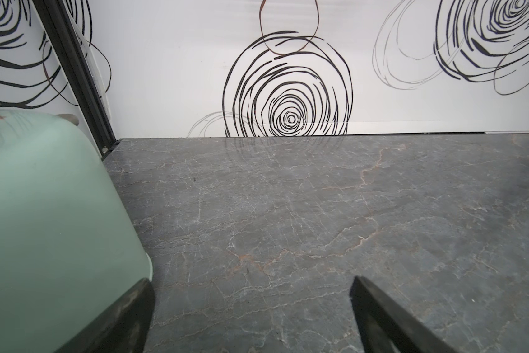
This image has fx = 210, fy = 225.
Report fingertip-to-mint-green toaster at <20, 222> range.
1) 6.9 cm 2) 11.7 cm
2) 11.7 cm
